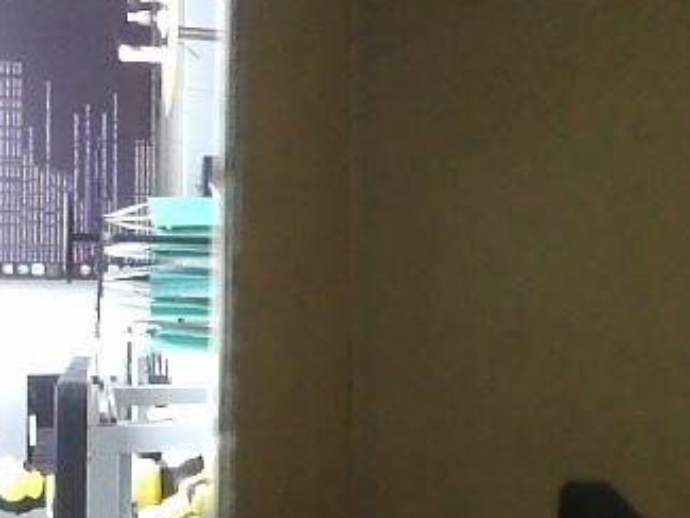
Depth reading at the spot at pixel (570, 497)?
=> 0.4 feet from the camera.
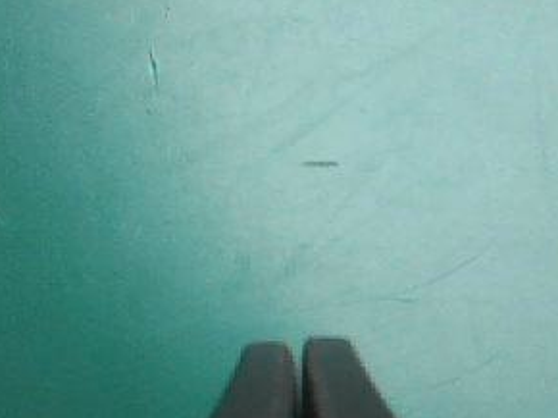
Depth reading at the spot at pixel (449, 95)?
=> 0.8 feet from the camera.
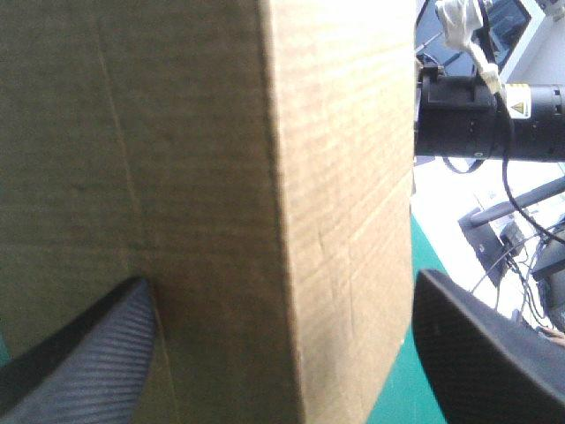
Depth reading at the spot at pixel (326, 190)?
=> 0.4 feet from the camera.
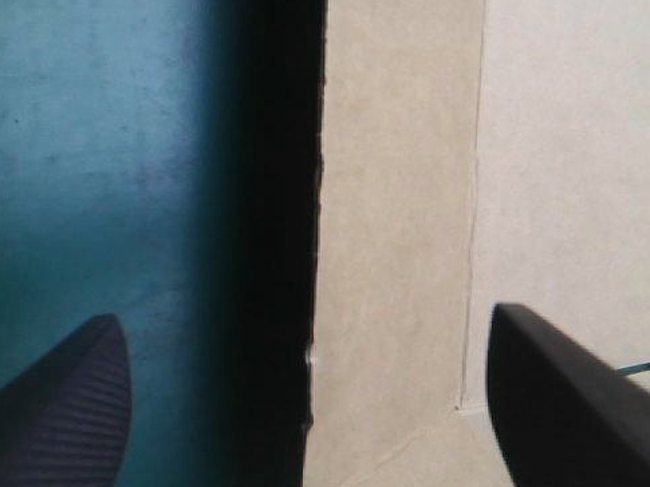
Depth reading at the spot at pixel (82, 99)?
=> 0.5 feet from the camera.
